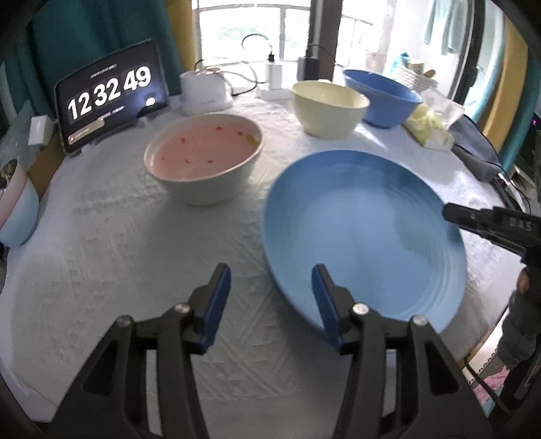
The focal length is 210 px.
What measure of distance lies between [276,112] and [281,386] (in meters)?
0.386

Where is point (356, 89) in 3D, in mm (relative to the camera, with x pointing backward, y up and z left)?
(-273, 212, -145)

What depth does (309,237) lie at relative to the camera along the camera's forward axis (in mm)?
153

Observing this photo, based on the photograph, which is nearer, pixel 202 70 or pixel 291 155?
pixel 291 155

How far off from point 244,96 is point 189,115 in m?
0.131

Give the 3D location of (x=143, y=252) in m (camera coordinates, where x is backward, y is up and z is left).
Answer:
(-0.169, -0.032, 0.118)

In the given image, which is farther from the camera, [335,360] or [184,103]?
[184,103]

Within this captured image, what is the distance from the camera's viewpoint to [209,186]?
6.29 inches

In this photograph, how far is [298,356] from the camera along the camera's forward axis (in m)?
0.125

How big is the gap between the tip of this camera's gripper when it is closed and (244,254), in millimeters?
49

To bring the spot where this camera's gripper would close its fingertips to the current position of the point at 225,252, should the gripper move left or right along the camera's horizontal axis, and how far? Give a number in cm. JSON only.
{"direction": "left", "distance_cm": 3.8}

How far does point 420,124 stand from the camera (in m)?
0.299

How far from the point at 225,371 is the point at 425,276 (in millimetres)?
176

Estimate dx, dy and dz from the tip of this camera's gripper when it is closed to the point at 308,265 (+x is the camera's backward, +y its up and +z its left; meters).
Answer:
(-0.010, 0.002, -0.028)

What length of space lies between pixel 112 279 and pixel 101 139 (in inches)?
12.55

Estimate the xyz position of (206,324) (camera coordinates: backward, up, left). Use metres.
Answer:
(-0.071, -0.042, 0.025)

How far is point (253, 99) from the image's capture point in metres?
0.378

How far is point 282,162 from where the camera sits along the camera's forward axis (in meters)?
0.251

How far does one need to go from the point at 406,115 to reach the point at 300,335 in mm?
376

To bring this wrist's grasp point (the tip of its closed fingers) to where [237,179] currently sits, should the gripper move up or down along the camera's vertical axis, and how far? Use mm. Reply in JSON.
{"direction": "up", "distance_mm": 67}

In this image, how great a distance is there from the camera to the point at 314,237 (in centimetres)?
15.4

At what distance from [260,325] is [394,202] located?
162 mm

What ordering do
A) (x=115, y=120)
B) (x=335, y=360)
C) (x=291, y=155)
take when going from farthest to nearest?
(x=115, y=120), (x=291, y=155), (x=335, y=360)

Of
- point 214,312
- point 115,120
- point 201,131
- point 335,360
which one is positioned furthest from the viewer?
point 115,120

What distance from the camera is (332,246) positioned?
6.03 inches

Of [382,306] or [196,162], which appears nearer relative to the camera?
[382,306]

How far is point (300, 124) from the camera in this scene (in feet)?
1.033
